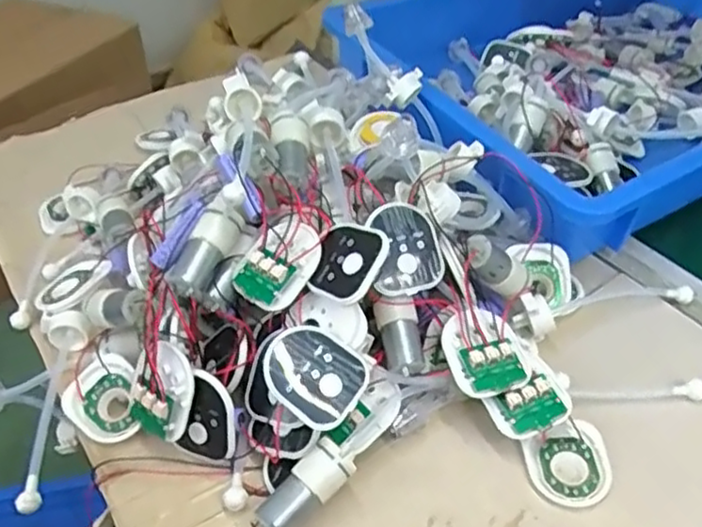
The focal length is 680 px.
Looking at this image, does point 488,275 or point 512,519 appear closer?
point 512,519

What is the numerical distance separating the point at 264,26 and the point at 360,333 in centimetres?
249.5

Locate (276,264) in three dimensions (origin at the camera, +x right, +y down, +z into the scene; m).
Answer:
(-0.046, 0.001, 0.416)

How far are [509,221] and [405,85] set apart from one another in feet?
0.48

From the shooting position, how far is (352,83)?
0.56 metres

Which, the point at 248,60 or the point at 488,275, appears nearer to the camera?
the point at 488,275

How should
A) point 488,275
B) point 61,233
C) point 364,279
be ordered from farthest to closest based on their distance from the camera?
1. point 61,233
2. point 488,275
3. point 364,279

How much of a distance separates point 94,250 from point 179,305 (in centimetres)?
17.6

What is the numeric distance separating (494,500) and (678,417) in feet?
0.46

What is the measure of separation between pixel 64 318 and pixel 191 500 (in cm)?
17.6

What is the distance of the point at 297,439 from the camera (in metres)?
0.40

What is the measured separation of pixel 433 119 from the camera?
60.0 cm

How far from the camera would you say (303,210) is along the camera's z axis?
0.45m

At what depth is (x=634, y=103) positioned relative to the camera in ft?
2.34

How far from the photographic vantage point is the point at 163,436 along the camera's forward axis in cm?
41.6

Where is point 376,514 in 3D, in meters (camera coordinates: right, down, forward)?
(0.015, 0.145, 0.391)

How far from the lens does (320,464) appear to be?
0.38 meters

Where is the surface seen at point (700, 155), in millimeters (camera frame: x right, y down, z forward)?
(279, -86, 540)

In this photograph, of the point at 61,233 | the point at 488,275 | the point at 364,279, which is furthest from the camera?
the point at 61,233

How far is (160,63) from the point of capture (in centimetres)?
275.0

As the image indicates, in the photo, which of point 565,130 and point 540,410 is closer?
point 540,410

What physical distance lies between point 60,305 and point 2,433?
3.761 feet

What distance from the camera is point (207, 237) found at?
1.416 feet
